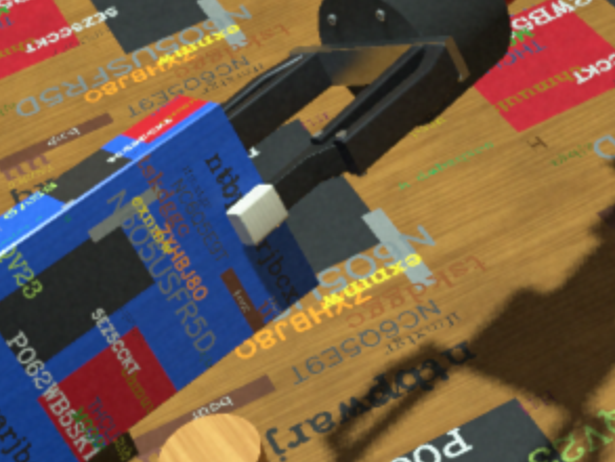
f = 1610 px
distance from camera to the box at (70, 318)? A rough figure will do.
613 mm
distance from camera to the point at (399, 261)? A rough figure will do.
955 mm
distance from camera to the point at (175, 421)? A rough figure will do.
902 mm
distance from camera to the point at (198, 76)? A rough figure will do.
1144 mm
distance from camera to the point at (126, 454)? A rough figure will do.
884 mm
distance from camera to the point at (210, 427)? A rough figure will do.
463 mm
